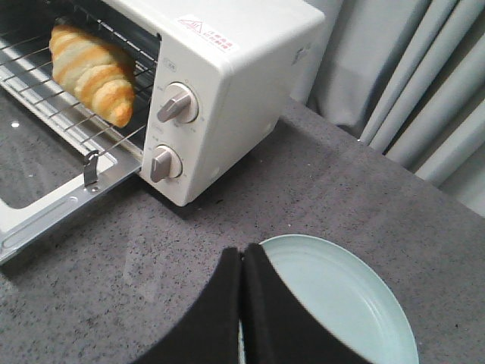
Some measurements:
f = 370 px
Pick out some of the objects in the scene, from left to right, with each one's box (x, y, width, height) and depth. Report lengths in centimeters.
- white toaster oven: [0, 0, 324, 262], 28.7 cm
- croissant: [49, 24, 86, 103], 36.5 cm
- light green plate: [261, 235, 158, 129], 41.8 cm
- gray curtain: [292, 0, 193, 216], 56.8 cm

